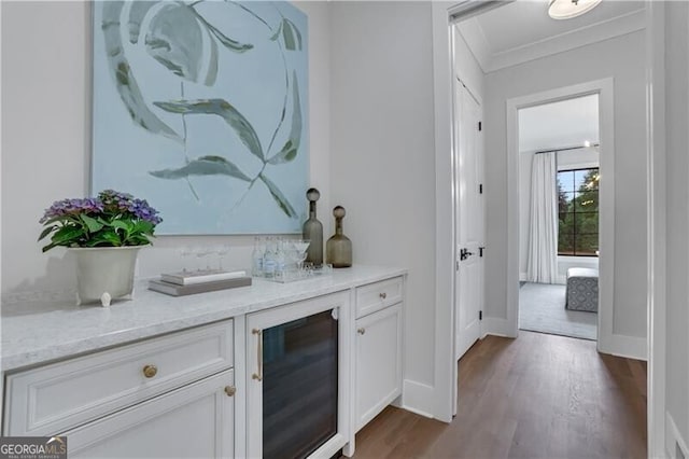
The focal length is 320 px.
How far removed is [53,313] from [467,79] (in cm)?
322

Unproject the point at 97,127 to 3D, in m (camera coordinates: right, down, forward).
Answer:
(-0.94, -0.39, 1.23)

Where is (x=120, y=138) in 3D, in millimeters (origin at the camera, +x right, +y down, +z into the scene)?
(-895, -363, 1284)

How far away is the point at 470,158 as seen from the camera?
3.00 meters

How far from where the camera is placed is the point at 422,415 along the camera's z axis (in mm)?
1887

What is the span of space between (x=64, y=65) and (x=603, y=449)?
2903 mm

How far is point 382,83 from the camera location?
2076 millimetres

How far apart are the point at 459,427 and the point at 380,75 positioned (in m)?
2.15

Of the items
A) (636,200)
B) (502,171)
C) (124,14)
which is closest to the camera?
(124,14)

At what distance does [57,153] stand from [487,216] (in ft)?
11.4

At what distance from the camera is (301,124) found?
206 cm

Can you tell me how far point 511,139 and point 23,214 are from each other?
12.2ft

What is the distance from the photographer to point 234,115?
1.68m

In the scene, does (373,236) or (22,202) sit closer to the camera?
(22,202)

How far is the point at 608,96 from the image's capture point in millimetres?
2900

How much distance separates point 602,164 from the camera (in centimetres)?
296

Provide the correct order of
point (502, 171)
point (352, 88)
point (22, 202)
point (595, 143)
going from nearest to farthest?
point (22, 202) → point (352, 88) → point (502, 171) → point (595, 143)

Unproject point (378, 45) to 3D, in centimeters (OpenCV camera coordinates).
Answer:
(22, -120, 210)

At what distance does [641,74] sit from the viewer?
2783 millimetres

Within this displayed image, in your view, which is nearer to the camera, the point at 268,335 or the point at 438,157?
the point at 268,335

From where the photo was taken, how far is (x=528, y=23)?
2885 millimetres

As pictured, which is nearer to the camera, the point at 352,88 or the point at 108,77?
the point at 108,77

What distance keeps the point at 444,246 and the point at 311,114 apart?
1.22 m
